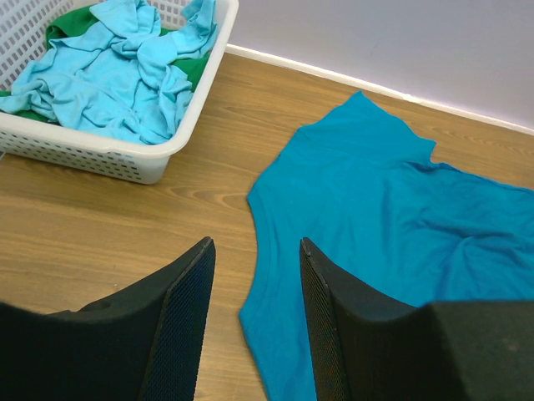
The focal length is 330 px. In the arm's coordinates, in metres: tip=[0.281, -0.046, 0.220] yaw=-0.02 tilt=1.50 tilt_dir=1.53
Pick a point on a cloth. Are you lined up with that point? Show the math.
Cloth: pixel (425, 230)
Where the gripper would land if lowered straight down: (213, 345)
Gap right in the picture ~ 0.279 m
Gap up in the picture ~ 0.162 m
Picture right, in the arm's axes = (cos(yaw), sin(yaw)) = (cos(-0.02), sin(-0.02)) = (1.000, -0.020)
Picture up, in the arm's axes = (-sin(yaw), cos(yaw)) = (0.020, 1.000)
Move = gap right * picture right + gap up * picture up = 0.279 * (1.000, -0.020) + 0.162 * (0.020, 1.000) = (0.282, 0.156) m
Target = tip + move = (0.281, -0.046) + (0.282, 0.156) = (0.563, 0.110) m
Distance to move = sqrt(0.282**2 + 0.156**2) = 0.322 m
Lined up (within 0.02 m)? 0.322 >= 0.02, so no
